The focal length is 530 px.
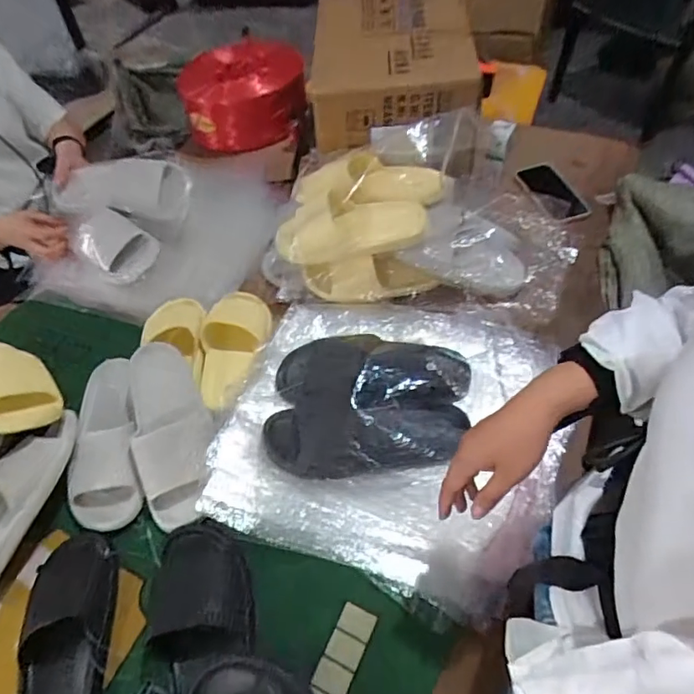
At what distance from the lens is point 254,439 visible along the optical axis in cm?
69.1

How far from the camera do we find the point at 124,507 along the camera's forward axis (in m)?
0.677

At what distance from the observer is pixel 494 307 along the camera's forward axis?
87.1 cm

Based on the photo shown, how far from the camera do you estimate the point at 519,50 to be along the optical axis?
1.727m

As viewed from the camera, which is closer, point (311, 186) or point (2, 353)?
point (2, 353)

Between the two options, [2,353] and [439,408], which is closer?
[439,408]

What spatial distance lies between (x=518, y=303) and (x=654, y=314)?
431 millimetres

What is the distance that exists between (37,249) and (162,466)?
1.710 feet

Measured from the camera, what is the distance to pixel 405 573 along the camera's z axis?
0.613m

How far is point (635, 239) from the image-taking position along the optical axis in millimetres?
879

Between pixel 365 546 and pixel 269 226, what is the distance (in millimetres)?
581

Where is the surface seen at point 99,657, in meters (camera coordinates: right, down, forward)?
(-0.264, 0.330, 0.554)

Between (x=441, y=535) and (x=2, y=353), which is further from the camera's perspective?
(x=2, y=353)

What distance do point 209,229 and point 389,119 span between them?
35.8 centimetres

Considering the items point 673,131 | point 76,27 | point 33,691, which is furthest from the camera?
point 76,27

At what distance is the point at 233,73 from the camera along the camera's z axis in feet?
3.570

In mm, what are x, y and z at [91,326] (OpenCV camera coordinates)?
(-422, -33, 858)

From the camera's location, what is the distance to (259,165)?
1085 millimetres

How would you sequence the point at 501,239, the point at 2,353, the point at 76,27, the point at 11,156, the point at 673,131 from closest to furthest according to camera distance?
the point at 2,353, the point at 501,239, the point at 11,156, the point at 673,131, the point at 76,27

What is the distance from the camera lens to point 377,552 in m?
0.623

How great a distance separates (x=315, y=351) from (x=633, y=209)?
2.010 ft

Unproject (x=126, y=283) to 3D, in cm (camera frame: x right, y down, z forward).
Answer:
(-36.9, -10.6, 87.1)

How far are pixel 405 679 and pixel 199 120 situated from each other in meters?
0.998
